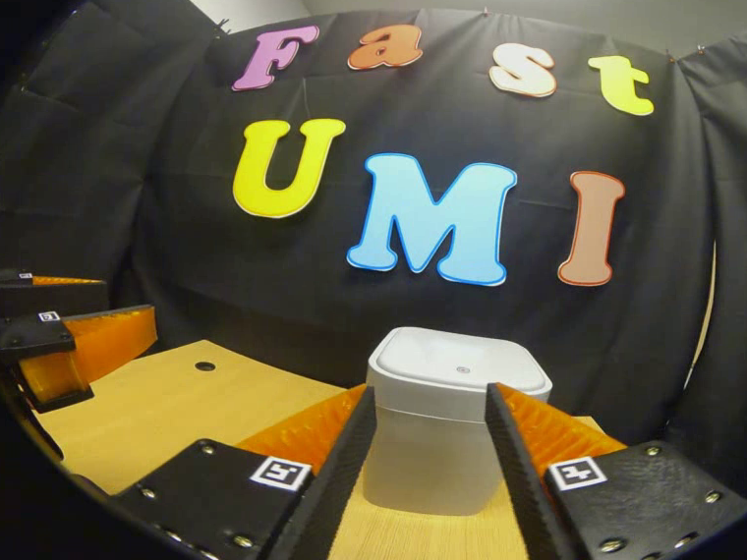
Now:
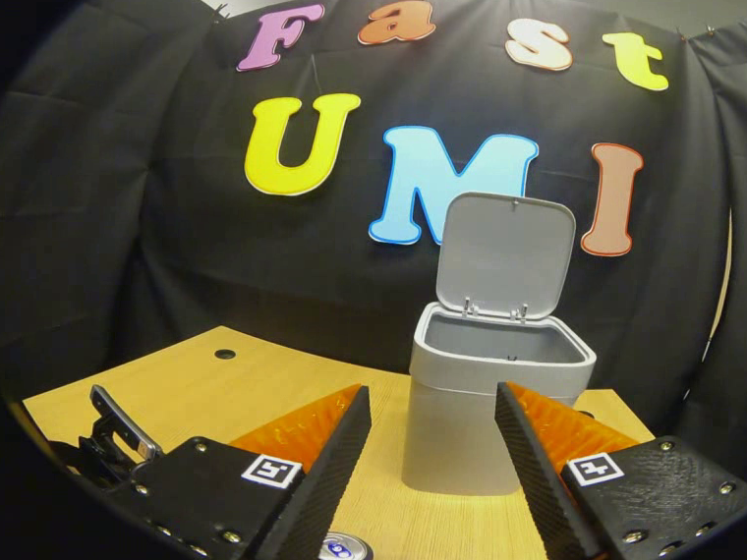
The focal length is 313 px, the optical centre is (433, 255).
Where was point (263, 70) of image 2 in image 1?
[257, 91]
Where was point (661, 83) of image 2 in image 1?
[647, 107]
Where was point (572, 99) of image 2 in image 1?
[554, 126]
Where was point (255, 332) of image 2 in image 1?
[235, 347]
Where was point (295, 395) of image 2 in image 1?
[271, 409]
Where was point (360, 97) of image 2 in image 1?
[345, 123]
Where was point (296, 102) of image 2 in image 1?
[285, 125]
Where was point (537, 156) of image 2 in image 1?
[515, 185]
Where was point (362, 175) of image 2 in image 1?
[343, 200]
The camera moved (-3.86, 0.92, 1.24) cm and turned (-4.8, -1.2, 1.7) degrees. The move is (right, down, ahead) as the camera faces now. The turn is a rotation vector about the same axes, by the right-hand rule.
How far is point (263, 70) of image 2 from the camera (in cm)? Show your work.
Same point in image 1: (257, 91)
Lens distortion: too large to triangulate
Depth by eye: about 63.5 cm
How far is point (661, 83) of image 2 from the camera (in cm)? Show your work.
Same point in image 1: (647, 107)
Lens distortion: too large to triangulate
Depth by eye: about 57.0 cm
